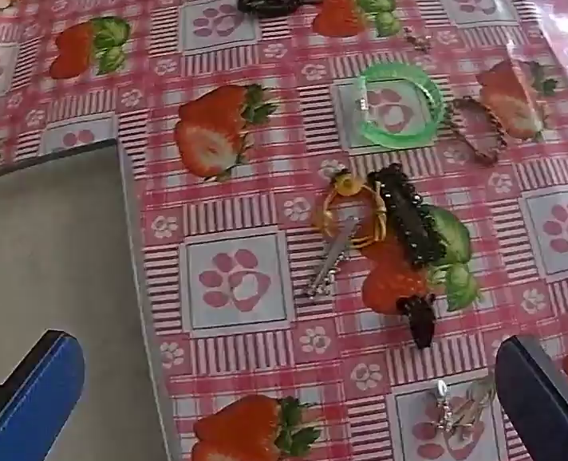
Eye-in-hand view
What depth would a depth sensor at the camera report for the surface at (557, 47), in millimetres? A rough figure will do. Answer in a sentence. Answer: Along the camera's viewing axis, the surface at (557, 47) is 397 mm out.
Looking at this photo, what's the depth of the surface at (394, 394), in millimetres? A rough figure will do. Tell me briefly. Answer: The surface at (394, 394) is at a depth of 304 mm.
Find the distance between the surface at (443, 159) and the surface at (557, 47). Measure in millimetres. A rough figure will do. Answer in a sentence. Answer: In the real scene, the surface at (443, 159) and the surface at (557, 47) are separated by 187 mm, point to point.
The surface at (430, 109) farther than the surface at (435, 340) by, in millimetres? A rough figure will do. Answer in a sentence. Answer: The surface at (430, 109) is farther from the camera than the surface at (435, 340) by 64 mm.
